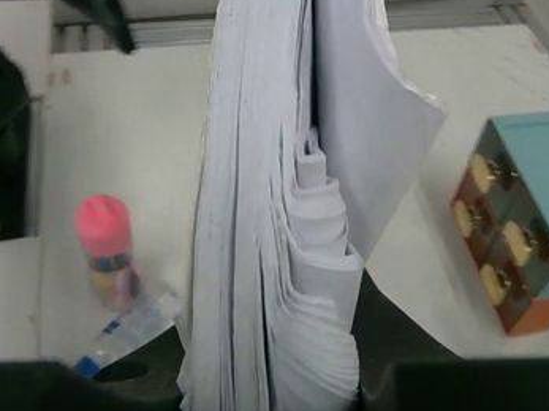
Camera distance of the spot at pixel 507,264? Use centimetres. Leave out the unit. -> 56.9
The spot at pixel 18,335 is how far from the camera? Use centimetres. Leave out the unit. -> 57.5
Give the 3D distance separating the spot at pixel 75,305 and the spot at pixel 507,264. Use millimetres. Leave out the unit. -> 401
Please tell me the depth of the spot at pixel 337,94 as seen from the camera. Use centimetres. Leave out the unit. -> 8.4
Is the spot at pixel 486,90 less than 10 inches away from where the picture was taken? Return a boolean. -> false
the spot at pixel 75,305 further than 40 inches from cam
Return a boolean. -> false
